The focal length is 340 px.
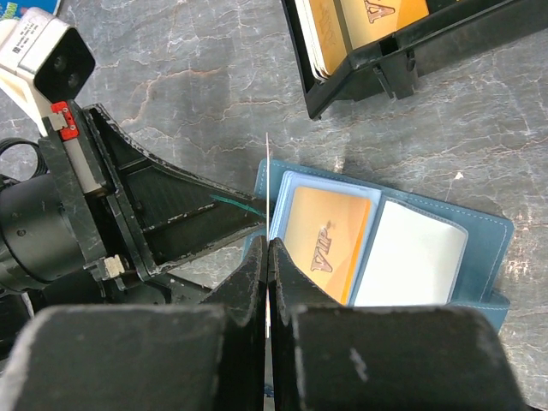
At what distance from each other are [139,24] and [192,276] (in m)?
0.240

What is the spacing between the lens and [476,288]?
0.201m

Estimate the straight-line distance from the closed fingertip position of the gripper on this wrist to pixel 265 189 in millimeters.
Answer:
111

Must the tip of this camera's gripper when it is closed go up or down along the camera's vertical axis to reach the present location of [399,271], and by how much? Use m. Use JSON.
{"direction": "down", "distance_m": 0.025}

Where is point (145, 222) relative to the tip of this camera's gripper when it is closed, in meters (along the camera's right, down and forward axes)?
(-0.069, -0.009, 0.039)

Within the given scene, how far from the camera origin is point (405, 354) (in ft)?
0.103

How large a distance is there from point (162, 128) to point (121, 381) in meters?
0.303

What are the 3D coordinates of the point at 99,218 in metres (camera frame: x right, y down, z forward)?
(-0.087, 0.006, 0.168)

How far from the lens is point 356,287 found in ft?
0.765

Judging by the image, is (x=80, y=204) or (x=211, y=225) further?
(x=211, y=225)

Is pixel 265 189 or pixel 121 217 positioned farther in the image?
pixel 265 189

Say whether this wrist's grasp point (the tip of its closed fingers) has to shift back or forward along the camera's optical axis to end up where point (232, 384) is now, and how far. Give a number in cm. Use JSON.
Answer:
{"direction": "back", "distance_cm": 10.6}

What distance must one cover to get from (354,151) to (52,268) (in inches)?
7.63

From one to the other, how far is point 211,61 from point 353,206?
6.69 inches

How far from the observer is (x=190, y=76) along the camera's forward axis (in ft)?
0.950

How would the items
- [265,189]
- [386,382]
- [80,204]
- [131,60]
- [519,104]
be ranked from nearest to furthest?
[386,382] < [80,204] < [519,104] < [265,189] < [131,60]

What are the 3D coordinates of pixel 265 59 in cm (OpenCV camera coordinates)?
(-0.6, -11.3, 25.8)

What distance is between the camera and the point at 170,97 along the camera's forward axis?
0.300 metres

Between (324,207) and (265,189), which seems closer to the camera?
(324,207)

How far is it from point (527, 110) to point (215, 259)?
0.782ft

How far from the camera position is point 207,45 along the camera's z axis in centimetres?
28.0

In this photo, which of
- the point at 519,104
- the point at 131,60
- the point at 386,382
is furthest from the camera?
the point at 131,60

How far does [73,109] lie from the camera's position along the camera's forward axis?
0.558ft

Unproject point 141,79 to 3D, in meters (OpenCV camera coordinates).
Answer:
(-0.124, -0.121, 0.315)

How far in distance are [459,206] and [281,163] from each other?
4.69 inches

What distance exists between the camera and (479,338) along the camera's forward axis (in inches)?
1.27

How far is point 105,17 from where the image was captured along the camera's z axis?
1.094ft
